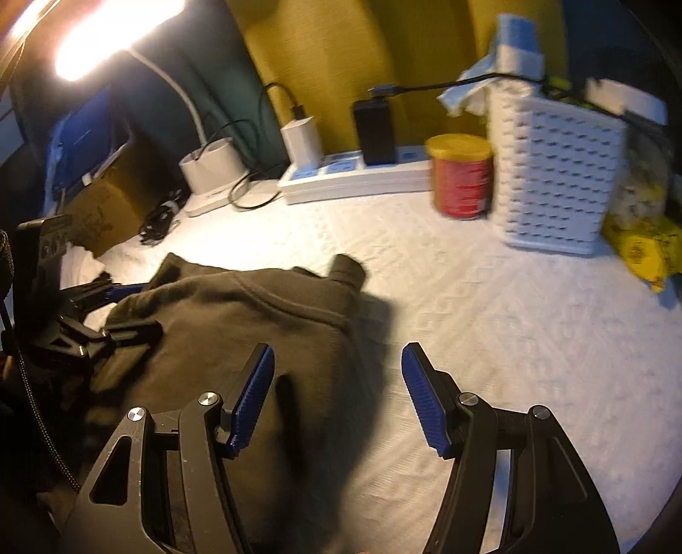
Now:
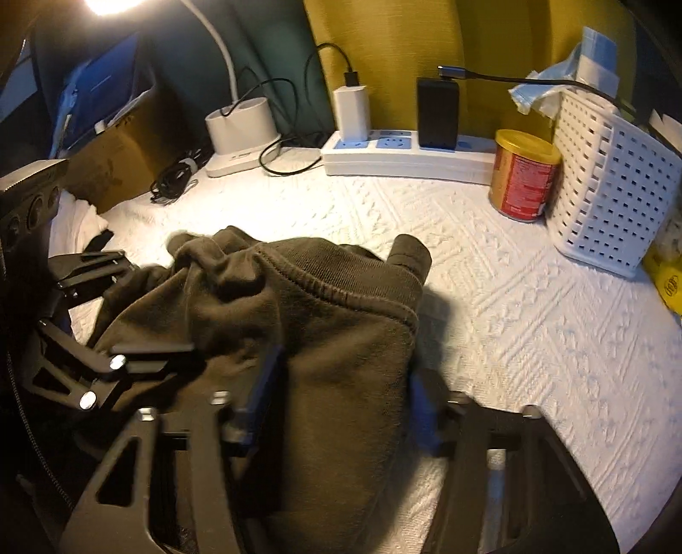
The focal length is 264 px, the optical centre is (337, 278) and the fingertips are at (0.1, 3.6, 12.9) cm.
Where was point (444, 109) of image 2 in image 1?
[378, 128]
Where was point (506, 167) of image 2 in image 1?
[437, 172]
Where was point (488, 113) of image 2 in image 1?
[431, 121]
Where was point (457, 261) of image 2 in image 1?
[396, 267]
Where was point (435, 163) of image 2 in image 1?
[379, 180]
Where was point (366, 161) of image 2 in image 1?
[318, 187]
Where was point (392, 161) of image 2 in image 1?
[340, 184]
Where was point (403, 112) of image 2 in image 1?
[349, 134]
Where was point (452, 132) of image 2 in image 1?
[390, 148]
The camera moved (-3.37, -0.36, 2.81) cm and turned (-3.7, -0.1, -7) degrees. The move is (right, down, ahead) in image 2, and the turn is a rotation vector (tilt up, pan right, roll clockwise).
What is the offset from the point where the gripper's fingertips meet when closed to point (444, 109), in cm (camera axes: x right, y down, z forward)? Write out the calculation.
In image 1: (378, 128)
Lens distortion: too large to triangulate
Estimated depth ≈ 17.8 cm
Right of the camera ≈ 9.1 cm
Down from the camera ≈ -14.4 cm
Offset = (right, down, depth) - fingertips = (9.1, -14.4, 17.8) - (0.1, 3.6, 12.9) = (9.0, -18.0, 4.9) cm
If I closed now, would that point be between the fingertips? no
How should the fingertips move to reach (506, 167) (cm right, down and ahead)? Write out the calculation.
In image 1: (437, 172)
Lens distortion: too large to triangulate
Estimated depth ≈ 15.4 cm
Right of the camera ≈ 12.6 cm
Down from the camera ≈ -8.3 cm
Offset = (right, down, depth) - fingertips = (12.6, -8.3, 15.4) - (0.1, 3.6, 12.9) = (12.5, -11.9, 2.5) cm
If I closed now, would that point be between the fingertips? no
